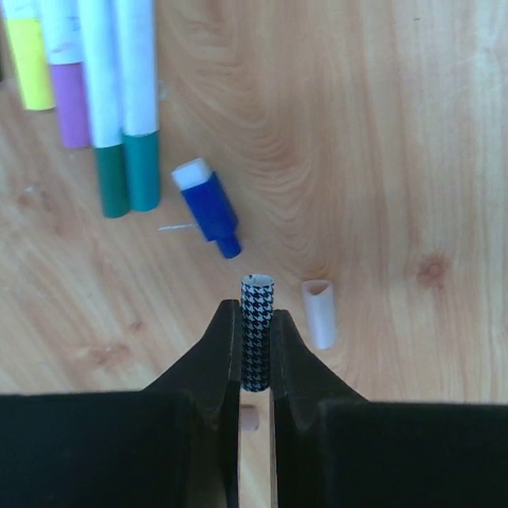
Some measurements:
The physical width of the loose blue cap at [209, 206] comes out to 1.6 centimetres.
The distance from the loose blue cap at [209, 206] to the pale cap at [319, 313] is 6.5 centimetres.
The short houndstooth pen cap at [257, 344] appears at a camera distance of 12.1 centimetres.
